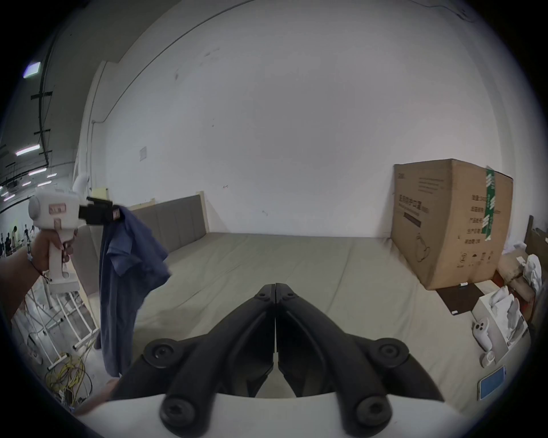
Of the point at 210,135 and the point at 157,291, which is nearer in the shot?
the point at 157,291

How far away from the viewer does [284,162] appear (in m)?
1.079

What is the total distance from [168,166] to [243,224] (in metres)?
1.085

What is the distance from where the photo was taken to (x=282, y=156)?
107.2cm

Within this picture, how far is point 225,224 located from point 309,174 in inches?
32.01

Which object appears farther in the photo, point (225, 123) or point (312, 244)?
point (225, 123)

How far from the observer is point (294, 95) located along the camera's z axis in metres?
0.919

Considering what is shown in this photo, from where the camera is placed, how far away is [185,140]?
1.303m

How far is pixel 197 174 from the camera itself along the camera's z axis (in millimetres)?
1348

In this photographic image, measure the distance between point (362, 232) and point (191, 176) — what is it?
1.521m

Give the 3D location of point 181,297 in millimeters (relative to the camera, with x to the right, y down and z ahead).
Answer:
(-374, 319, 542)

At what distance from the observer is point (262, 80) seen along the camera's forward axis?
946mm

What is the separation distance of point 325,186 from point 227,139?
837 millimetres

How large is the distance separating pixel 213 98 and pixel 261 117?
54.5 cm

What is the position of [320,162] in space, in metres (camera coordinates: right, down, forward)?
(0.311, -0.378, 1.002)

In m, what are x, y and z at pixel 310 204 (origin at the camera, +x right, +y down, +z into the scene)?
(0.253, -0.099, 1.097)

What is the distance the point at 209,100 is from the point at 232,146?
54.8cm

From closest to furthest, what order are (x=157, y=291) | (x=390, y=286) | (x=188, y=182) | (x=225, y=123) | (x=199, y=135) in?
(x=390, y=286) → (x=157, y=291) → (x=225, y=123) → (x=199, y=135) → (x=188, y=182)

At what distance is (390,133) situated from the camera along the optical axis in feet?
2.564

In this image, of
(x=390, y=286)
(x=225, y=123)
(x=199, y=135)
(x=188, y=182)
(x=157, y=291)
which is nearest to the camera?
(x=390, y=286)

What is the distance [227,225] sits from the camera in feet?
4.484

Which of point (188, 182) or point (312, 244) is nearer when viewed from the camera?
point (312, 244)

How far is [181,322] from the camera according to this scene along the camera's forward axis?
1.354 ft
